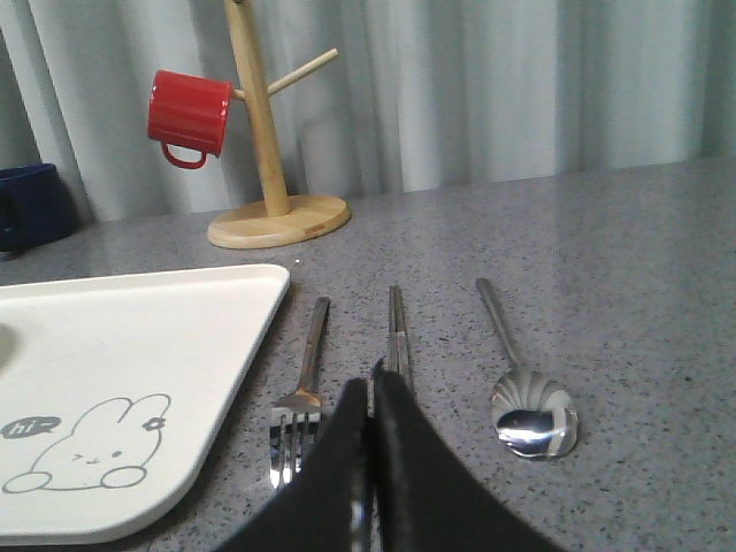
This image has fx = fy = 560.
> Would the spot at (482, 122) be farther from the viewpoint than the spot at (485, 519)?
yes
